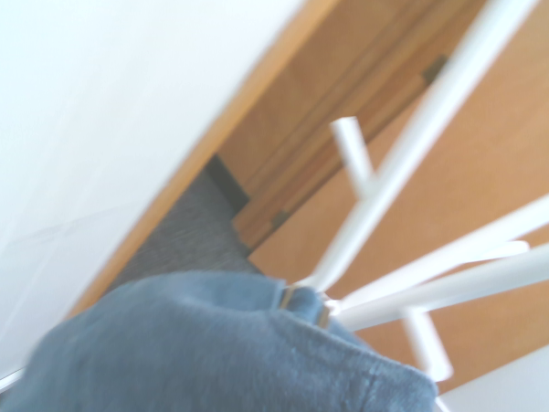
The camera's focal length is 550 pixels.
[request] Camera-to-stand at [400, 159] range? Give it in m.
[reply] ~0.42 metres
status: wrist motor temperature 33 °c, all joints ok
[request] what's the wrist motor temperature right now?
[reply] 33 °c
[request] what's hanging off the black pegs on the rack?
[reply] the pegs are white, not black; there's blue-grey cloth on the rack
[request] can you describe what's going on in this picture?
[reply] it's a tilted, slightly blurry view of a white rack with pegs, with a blue-grey piece of fabric hanging on it. behind it there's a wooden door or panel, some dark grey floor, and a white surface with a wood edge on the left.
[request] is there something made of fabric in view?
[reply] yes, there is
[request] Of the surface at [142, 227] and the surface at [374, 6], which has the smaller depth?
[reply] The surface at [142, 227]
